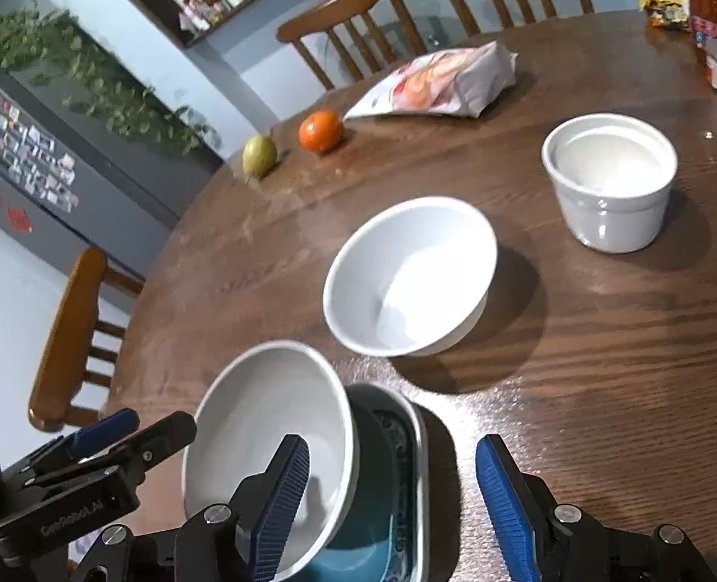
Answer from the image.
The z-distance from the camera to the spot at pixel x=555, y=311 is 20.3 centimeters.
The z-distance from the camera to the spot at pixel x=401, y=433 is 20.4 centimeters.
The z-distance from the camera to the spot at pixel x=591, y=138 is 19.6 centimeters.
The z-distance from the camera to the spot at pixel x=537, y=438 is 17.0 centimeters.
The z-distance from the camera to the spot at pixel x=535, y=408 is 18.0 centimeters.
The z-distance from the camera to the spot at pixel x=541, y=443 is 16.8 centimeters.
